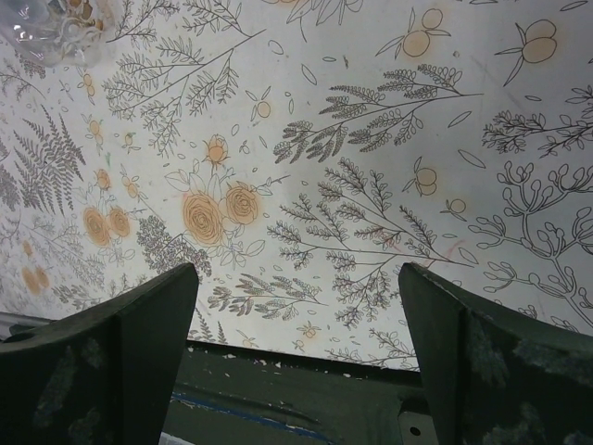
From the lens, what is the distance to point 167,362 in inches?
4.61

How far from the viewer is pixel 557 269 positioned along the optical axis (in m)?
0.16

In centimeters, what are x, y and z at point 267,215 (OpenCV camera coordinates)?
(-2.1, -0.7, 23.4)

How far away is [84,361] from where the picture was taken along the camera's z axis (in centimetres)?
7.3

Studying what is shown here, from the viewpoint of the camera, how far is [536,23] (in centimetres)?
13.7

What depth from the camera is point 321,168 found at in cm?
20.3

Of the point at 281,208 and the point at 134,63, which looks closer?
the point at 281,208

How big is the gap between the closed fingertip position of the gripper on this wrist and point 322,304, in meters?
0.09

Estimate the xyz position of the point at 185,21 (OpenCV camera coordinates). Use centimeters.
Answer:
(-6.9, -12.4, 21.8)

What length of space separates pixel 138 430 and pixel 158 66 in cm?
22.2

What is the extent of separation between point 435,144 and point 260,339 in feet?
0.62

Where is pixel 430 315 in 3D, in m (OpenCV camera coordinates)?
(0.041, 0.028, 0.115)

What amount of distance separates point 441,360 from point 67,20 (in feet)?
0.89

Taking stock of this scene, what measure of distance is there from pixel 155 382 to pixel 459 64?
16.8 cm

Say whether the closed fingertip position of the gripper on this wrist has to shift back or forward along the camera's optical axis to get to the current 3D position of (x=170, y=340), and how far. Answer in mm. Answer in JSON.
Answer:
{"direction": "back", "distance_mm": 29}

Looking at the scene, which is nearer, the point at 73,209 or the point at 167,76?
the point at 167,76

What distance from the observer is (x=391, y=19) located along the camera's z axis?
0.530 ft

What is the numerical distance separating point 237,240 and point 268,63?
0.12 m

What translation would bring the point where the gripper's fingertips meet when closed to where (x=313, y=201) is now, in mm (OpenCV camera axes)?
(10, -34, 64)

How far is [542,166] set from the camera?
150 mm

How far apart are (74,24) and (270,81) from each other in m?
0.13

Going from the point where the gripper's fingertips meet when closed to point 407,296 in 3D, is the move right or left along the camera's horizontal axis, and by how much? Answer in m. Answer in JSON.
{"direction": "right", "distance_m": 0.044}

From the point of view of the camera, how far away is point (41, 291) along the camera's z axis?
0.46m

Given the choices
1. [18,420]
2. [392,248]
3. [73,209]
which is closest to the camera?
[18,420]

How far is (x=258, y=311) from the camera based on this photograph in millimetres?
267

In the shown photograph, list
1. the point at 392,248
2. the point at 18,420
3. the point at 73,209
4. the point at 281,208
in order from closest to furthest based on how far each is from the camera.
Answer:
the point at 18,420, the point at 392,248, the point at 281,208, the point at 73,209

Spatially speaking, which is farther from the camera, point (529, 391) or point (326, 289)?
point (326, 289)
